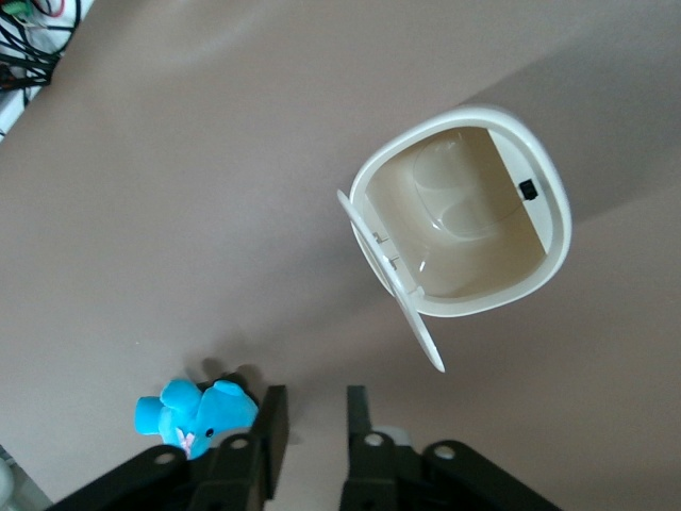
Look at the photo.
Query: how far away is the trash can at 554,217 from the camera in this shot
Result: around 23.9 cm
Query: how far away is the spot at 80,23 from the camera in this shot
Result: around 44.2 cm
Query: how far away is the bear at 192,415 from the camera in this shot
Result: around 58.5 cm
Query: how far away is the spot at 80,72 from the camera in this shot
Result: around 46.6 cm
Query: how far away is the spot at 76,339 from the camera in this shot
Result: around 70.7 cm
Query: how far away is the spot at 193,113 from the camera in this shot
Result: around 43.9 cm
